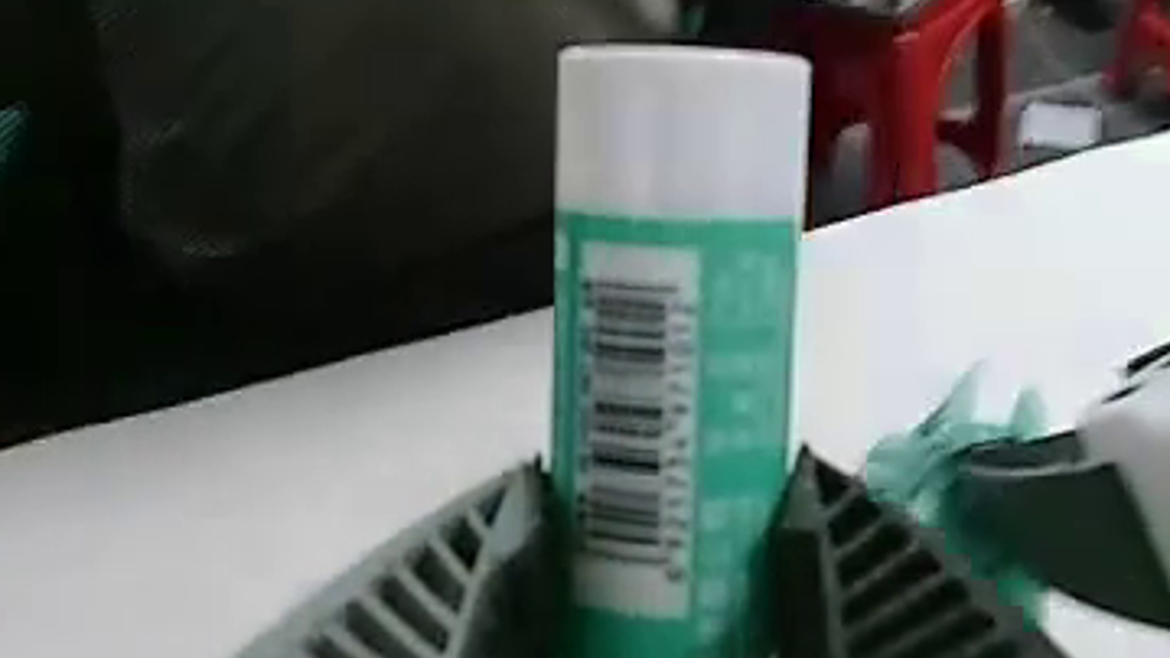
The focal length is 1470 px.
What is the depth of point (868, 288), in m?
0.61
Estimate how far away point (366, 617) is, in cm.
10.7
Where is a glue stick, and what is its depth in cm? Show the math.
Position in the image: (676, 135)
Endpoints: (570, 520), (772, 526)
Size in the image = √((772 - 570)² + (526 - 520)²) = 202 px
Actual size ≈ 1.8 cm
Depth = focal length · actual size / size in the image = 1470 · 1.8 / 202 = 13.1 cm
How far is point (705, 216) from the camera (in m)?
0.12
